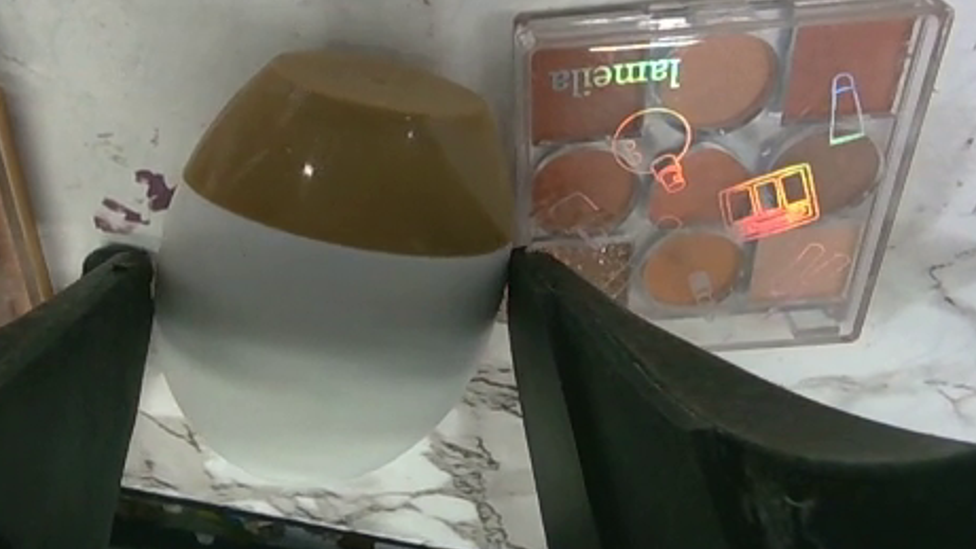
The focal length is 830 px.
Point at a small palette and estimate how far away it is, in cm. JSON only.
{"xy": [716, 145], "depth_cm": 14.2}
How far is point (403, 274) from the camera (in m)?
0.13
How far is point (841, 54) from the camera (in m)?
0.13
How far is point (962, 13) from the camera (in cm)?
13.5
